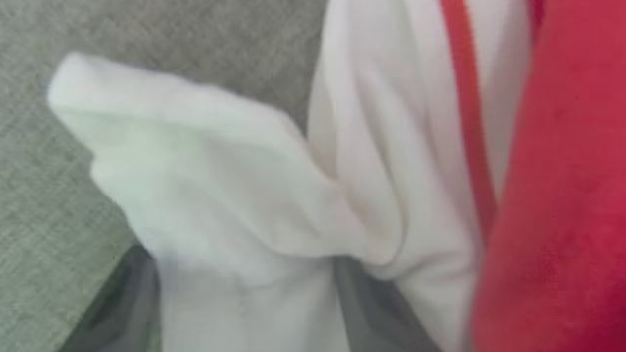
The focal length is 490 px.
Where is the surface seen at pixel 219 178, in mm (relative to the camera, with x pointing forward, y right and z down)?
(83, -16, 0)

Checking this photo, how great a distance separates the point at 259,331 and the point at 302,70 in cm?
4.9

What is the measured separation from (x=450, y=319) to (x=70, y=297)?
72 millimetres

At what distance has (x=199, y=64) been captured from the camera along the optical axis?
3.31 inches

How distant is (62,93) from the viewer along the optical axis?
8.0cm

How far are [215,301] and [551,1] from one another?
0.076m

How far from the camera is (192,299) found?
91mm

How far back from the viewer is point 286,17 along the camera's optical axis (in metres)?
0.084

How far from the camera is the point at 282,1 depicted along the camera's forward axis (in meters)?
0.083

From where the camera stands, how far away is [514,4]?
0.082 m

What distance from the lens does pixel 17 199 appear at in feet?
0.281

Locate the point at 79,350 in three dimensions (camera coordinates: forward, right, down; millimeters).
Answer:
(69, -36, 27)

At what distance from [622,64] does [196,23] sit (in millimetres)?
67

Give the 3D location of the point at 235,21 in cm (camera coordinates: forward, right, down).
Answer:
(8.3, -1.3, -2.6)

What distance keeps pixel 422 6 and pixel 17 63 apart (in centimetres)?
7.0

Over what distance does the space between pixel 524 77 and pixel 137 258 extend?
0.075 m

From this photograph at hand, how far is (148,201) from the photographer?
0.084 metres

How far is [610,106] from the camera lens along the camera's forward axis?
0.253 ft
